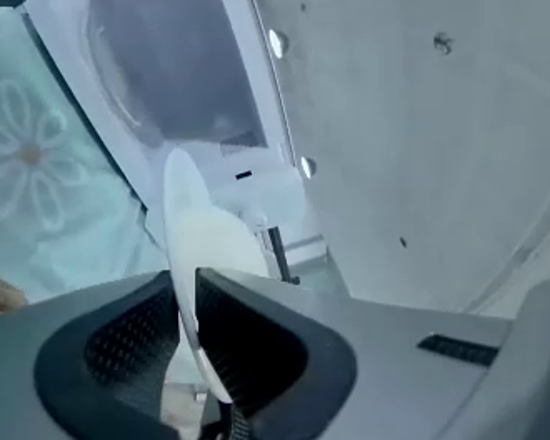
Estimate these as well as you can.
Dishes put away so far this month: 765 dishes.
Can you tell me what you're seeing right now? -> My dark gripper is holding a thin white rounded object near a white appliance, with a pale teal patterned surface on one side and a plain grey surface on the other.
how much further is pixel column 387, row 74 than the point at column 170, row 47 from the cam
[cm] -> 257.2
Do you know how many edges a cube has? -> A cube has 12 edges.
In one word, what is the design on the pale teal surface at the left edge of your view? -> Flower
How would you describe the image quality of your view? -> Slightly blurry, with a cool bluish tint
What's the distance to pixel column 407, row 209 from the camera position? [cm] -> 375.4
What's the camera depth reading for pixel column 69, row 282? [cm] -> 20.5
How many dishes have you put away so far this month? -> 765 dishes
